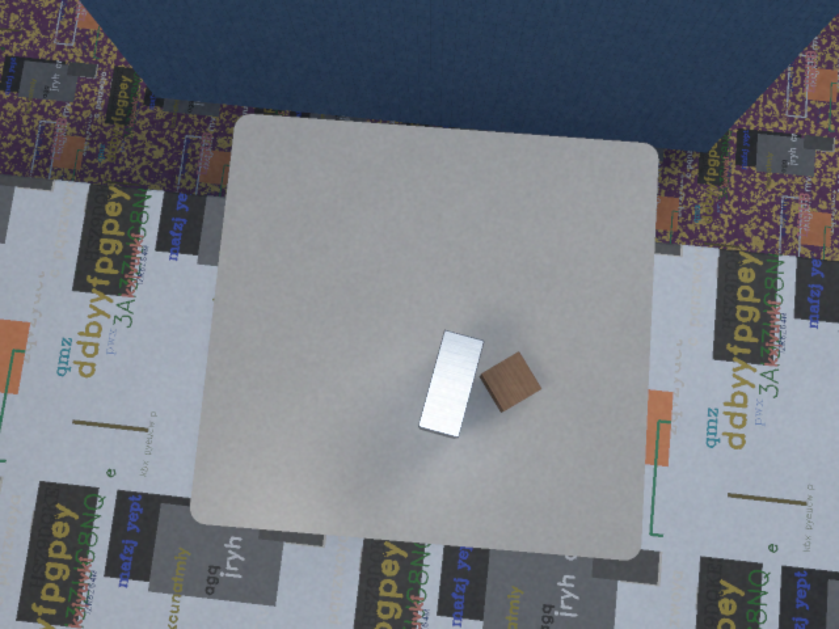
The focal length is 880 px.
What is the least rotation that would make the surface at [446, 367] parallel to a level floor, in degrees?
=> 0 deg
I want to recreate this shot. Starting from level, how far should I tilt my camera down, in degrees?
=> 82 deg
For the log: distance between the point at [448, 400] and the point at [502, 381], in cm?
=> 10.7 centimeters
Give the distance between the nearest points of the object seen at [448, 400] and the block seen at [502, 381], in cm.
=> 0.7 centimeters
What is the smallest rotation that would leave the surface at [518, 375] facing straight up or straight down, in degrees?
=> 0 deg
